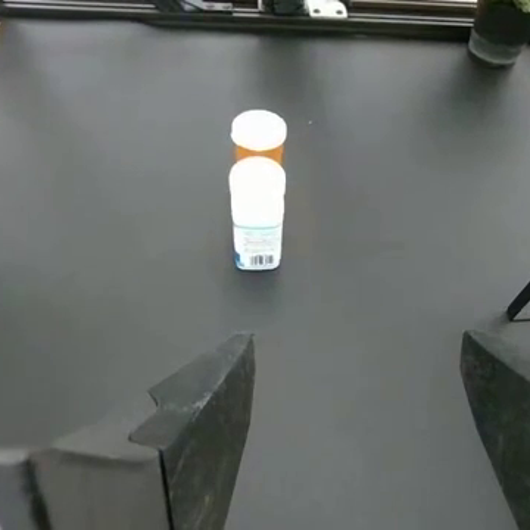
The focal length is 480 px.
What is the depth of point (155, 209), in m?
0.42
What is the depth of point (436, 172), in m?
0.48
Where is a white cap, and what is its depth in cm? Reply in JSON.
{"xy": [258, 127], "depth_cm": 40.1}
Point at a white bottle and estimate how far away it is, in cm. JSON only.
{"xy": [258, 175], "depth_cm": 33.8}
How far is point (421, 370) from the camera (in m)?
0.36
